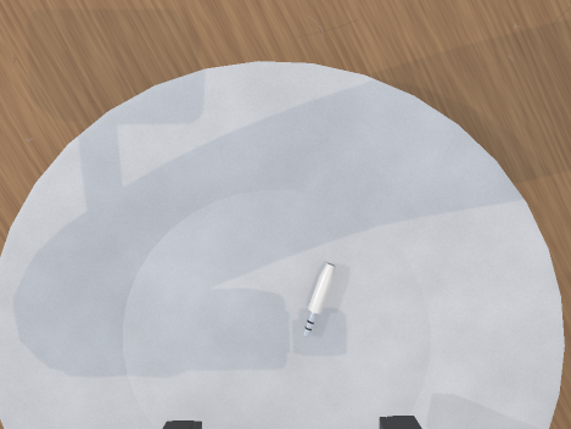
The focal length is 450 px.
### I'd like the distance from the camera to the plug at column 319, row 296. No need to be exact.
22 cm

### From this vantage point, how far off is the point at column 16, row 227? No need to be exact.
21 cm

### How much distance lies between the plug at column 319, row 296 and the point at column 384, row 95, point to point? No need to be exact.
10 cm

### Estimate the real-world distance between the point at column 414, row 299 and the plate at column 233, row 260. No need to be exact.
9 cm

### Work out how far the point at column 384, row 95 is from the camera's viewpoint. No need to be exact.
20 cm

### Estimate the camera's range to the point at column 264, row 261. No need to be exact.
22 cm

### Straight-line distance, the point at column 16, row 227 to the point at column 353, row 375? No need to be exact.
18 cm

